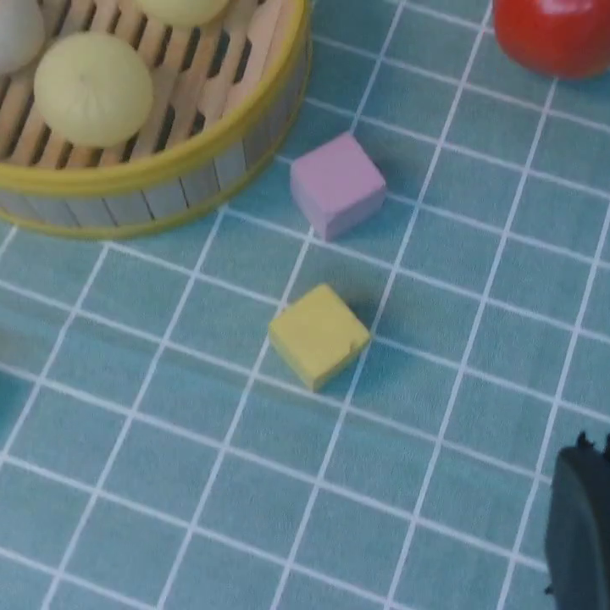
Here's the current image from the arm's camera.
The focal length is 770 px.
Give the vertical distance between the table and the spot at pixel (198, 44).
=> 0.030 m
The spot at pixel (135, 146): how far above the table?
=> 0.032 m
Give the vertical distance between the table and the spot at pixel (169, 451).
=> 0.000 m
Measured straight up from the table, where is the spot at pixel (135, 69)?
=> 0.060 m
